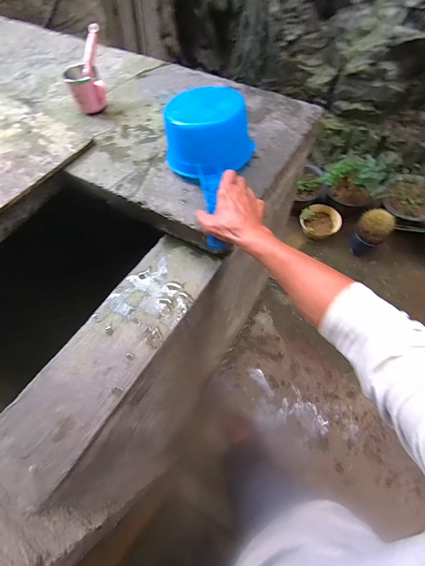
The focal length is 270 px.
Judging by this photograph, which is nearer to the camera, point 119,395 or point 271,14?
point 119,395

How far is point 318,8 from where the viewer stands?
1.327m

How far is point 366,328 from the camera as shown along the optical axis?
30.4 cm

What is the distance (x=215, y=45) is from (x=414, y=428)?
214.9 cm

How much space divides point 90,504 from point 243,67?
208.1cm

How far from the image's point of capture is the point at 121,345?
47.5 cm

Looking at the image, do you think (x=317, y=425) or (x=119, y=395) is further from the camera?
(x=317, y=425)

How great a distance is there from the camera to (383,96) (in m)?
1.475

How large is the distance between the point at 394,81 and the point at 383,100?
0.092 metres

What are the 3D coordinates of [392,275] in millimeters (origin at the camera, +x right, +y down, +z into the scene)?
(998, -41, 1516)

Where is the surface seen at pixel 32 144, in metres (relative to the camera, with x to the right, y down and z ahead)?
(-0.410, -0.314, 0.623)

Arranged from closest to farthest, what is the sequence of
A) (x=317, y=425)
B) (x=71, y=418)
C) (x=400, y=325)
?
(x=400, y=325) → (x=71, y=418) → (x=317, y=425)

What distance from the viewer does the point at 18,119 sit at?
0.673 metres

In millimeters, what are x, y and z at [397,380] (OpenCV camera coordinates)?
(173, 91, 256)

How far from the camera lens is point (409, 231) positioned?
148.7 cm

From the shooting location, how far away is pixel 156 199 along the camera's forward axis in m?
0.549

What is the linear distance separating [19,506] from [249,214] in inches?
20.62

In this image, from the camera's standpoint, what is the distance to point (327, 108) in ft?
5.285

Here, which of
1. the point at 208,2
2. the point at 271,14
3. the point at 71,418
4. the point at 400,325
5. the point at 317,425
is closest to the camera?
the point at 400,325

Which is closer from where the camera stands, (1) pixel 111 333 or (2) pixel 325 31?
(1) pixel 111 333

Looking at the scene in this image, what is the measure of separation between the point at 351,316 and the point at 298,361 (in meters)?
1.152

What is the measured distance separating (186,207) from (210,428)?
1.067 m

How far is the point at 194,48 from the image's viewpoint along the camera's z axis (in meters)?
1.776
